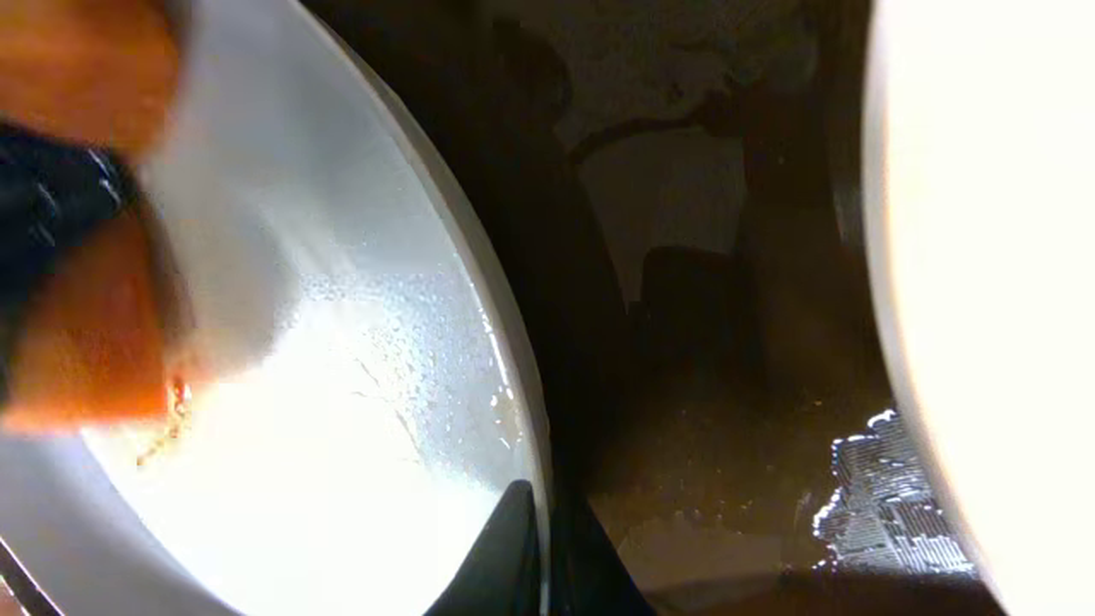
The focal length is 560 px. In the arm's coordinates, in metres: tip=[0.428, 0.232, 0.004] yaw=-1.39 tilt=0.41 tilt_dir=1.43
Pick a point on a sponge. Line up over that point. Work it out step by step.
Sponge: pixel (77, 325)
Going straight down, the gripper lands at: (558, 483)
Offset right in the picture ≈ -0.098 m
Offset up in the picture ≈ 0.024 m
Picture right, in the arm's axes = (cos(yaw), sin(yaw)) = (cos(-1.39), sin(-1.39)) = (0.180, -0.984)
Picture up, in the arm's axes = (-sin(yaw), cos(yaw)) = (0.984, 0.180)
Move = offset right × picture right + offset up × picture up = -0.098 × (0.180, -0.984) + 0.024 × (0.984, 0.180) = (0.006, 0.101) m
Goal = tip + move = (0.428, 0.232) + (0.006, 0.101) = (0.434, 0.333) m
Distance to move = √(0.006² + 0.101²) = 0.101 m
Lined up before the move (within 0.02 m)? 0.101 ≥ 0.02, so no
